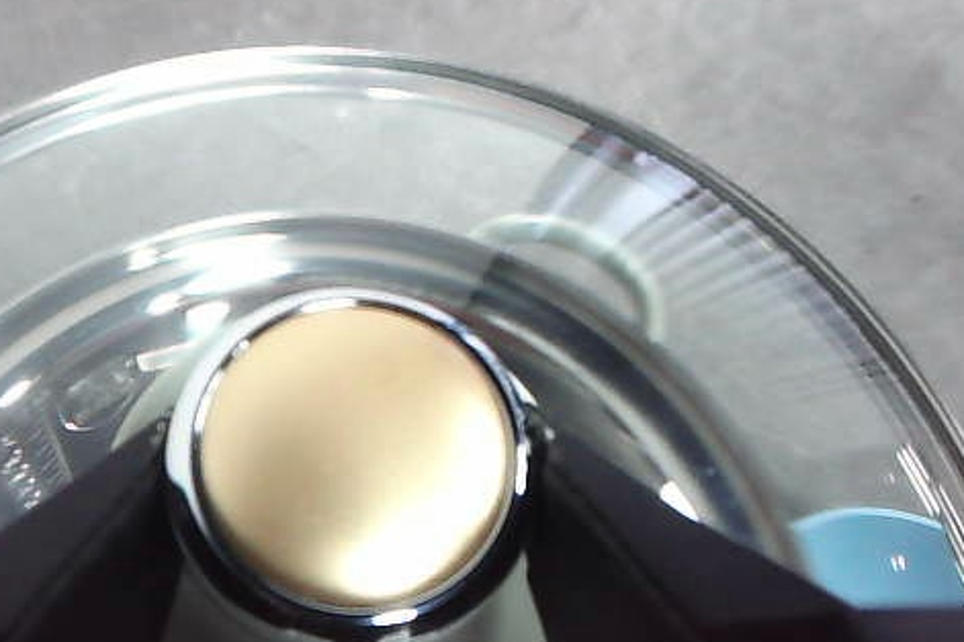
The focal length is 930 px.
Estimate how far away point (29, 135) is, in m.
0.191
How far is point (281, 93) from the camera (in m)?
0.206
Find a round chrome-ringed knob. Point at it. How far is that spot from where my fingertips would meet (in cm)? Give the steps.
Where the fingertips would meet: at (350, 435), depth ≈ 13.3 cm
Round chrome-ringed knob: at (346, 452), depth ≈ 10.3 cm
Forward = object depth - fingertip depth = 10.3 - 13.3 = -3.0 cm
Right of the fingertips ≈ 0.0 cm
Down from the fingertips ≈ -0.4 cm
Straight-line distance = sqrt(forward^2 + right^2 + down^2) = sqrt((-3.0)^2 + 0.0^2 + (-0.4)^2) = 3.0 cm
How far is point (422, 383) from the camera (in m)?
0.108
